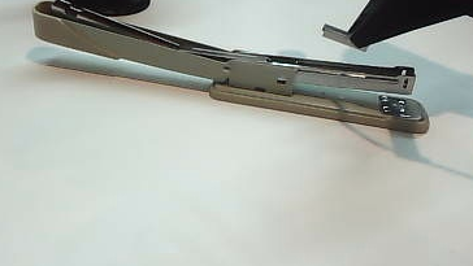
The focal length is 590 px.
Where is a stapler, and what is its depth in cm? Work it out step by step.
Location: (329, 90)
Edge pixels: (35, 29), (420, 104)
Apparent size = sqrt((420 - 35)**2 + (104 - 29)**2) = 392 px
True size ~ 28.8 cm
Depth = focal length * true size / apparent size = 590 * 28.8 / 392 = 43.3 cm
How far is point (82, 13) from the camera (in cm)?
42.9
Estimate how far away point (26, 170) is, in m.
0.338
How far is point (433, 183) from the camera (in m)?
0.375
